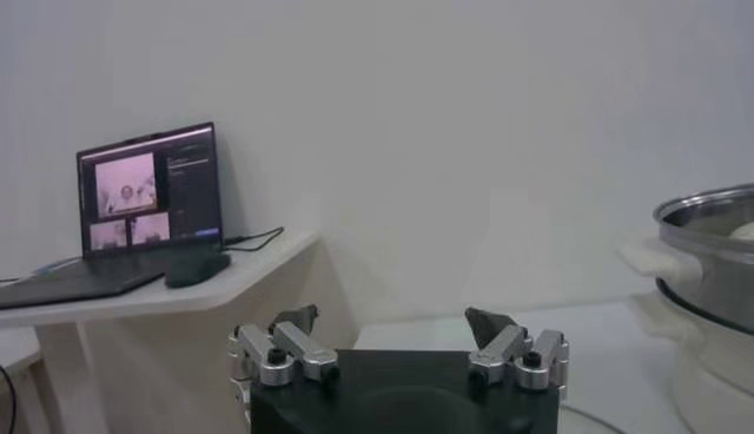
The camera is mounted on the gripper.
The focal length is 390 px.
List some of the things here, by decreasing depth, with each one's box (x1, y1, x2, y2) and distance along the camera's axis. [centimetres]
1. black laptop: [0, 123, 223, 309], 81.6 cm
2. black computer mouse: [165, 252, 231, 288], 53.0 cm
3. white electric steamer pot: [620, 184, 754, 434], 32.5 cm

